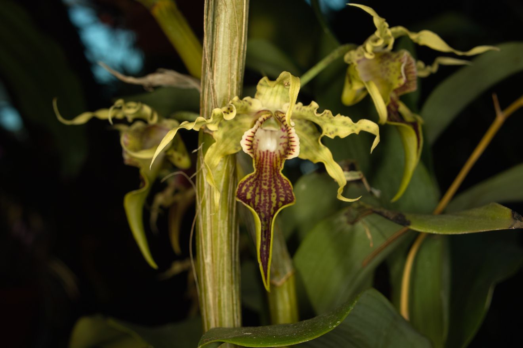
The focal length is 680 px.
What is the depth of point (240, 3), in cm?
15.5
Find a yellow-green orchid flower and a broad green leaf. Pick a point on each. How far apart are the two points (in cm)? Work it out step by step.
Yellow-green orchid flower: pixel (272, 148), depth ≈ 15.7 cm
Broad green leaf: pixel (341, 256), depth ≈ 18.6 cm
Difference in the image plane ≈ 3.5 cm
Depth difference = 18.6 - 15.7 = 2.9 cm
Straight-line distance = √(difference in the image plane² + depth difference²) = √(3.5² + 2.9²) = 4.5 cm
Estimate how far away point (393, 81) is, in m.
0.173
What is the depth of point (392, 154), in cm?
19.5
